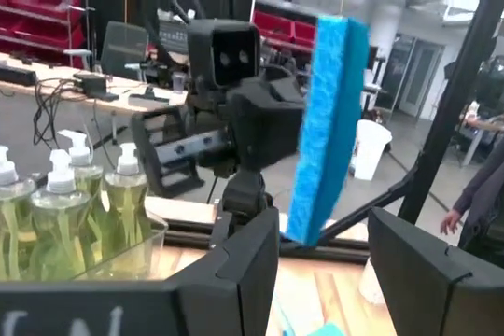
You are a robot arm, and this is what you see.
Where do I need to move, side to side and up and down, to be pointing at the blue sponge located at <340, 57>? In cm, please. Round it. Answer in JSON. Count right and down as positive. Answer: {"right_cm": 1, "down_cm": -6}
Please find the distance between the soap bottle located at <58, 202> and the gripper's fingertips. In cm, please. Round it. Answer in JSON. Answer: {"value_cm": 41}
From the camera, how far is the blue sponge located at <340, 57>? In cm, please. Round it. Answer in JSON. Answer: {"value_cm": 12}
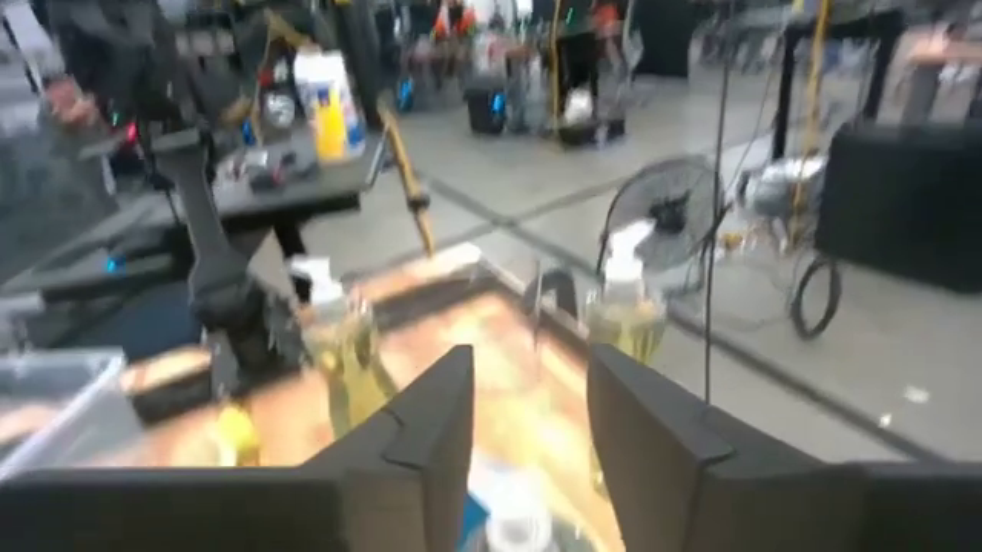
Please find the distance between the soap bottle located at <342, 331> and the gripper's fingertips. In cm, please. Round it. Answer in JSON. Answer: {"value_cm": 32}
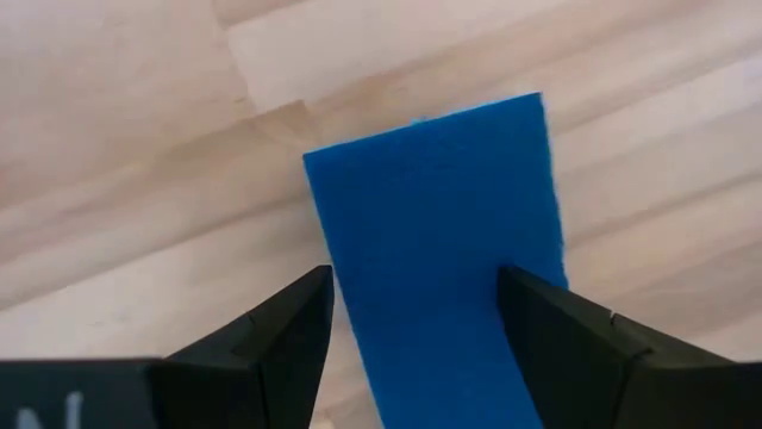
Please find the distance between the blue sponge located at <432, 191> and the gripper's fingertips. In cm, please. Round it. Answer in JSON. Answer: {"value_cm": 3}
